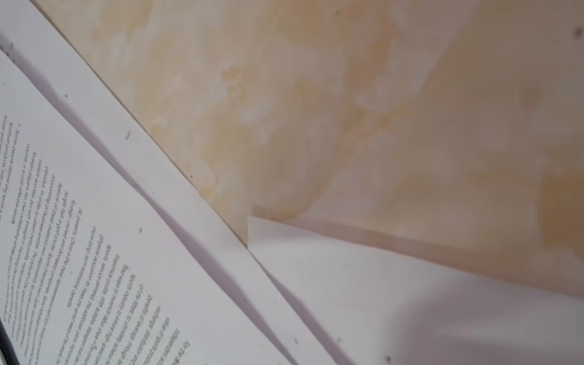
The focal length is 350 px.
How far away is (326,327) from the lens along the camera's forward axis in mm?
112

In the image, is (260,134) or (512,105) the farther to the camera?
(260,134)

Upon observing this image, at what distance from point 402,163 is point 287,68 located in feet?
0.144

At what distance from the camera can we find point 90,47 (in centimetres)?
14.9

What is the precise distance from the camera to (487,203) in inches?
3.58

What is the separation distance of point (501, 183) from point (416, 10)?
45mm

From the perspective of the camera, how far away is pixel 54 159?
0.170 m

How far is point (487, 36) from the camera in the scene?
0.089 metres

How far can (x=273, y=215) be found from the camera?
11.8 cm

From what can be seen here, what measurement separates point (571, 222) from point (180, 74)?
0.123m

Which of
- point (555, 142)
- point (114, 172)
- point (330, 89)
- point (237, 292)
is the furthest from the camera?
point (114, 172)

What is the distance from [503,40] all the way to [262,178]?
72mm

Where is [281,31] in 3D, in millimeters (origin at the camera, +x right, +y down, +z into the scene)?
(-4, -43, 111)

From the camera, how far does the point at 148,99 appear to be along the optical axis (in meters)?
0.137

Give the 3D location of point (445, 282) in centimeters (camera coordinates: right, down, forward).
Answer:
(4.1, 2.6, 9.6)

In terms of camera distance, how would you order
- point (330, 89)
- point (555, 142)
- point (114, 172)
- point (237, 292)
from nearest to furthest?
point (555, 142)
point (330, 89)
point (237, 292)
point (114, 172)

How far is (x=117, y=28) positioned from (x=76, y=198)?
0.080 metres

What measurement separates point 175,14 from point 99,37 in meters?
0.043

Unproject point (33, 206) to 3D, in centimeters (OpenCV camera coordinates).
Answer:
(-14.9, 1.3, 18.4)

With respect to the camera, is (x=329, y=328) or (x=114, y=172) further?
(x=114, y=172)

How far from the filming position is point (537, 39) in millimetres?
85

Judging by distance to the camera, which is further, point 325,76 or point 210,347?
point 210,347

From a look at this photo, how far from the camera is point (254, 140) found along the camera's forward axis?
118 millimetres
